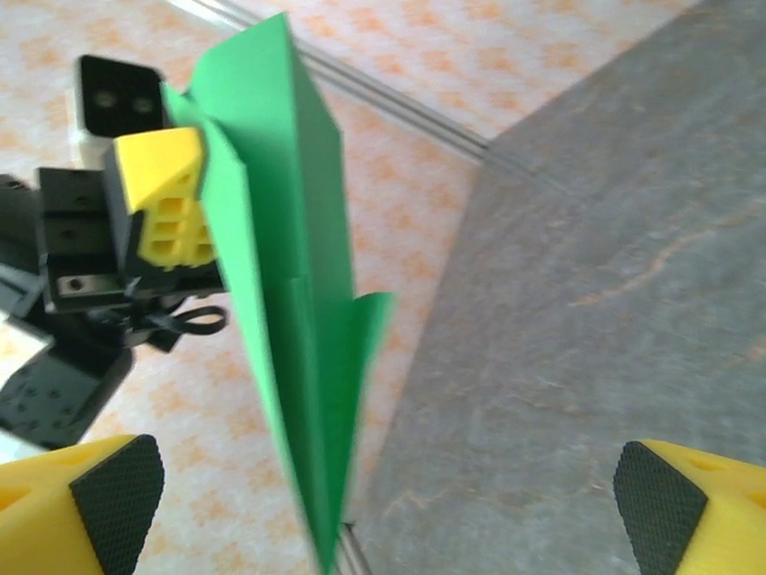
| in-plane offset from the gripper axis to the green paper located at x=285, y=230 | Left 3.3 centimeters and up 2.3 centimeters |
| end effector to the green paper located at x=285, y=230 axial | 7.2 centimeters |
